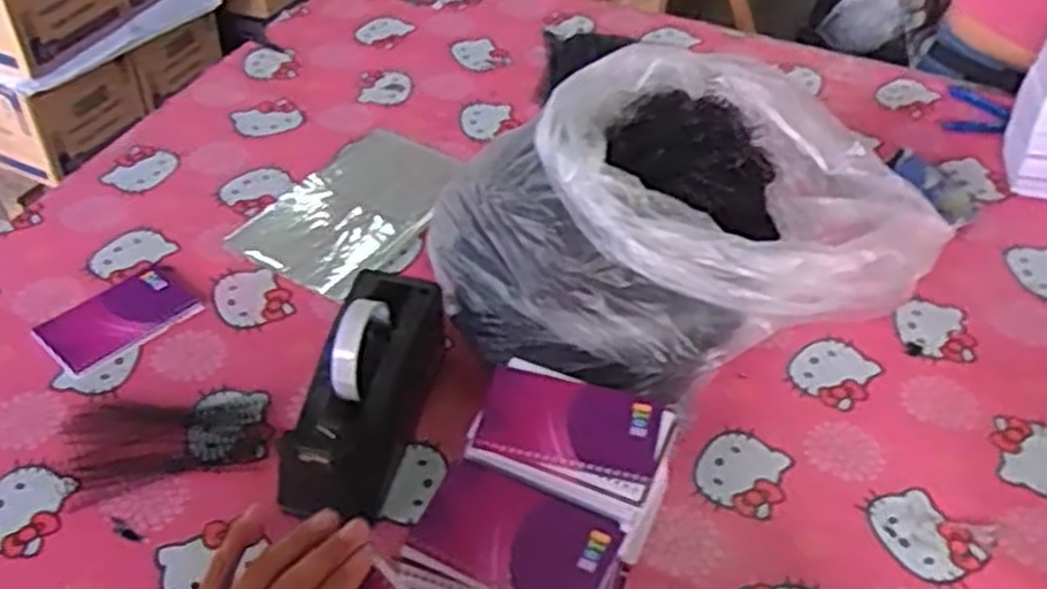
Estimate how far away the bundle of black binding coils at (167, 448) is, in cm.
79.0
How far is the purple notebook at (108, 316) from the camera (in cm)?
88.5
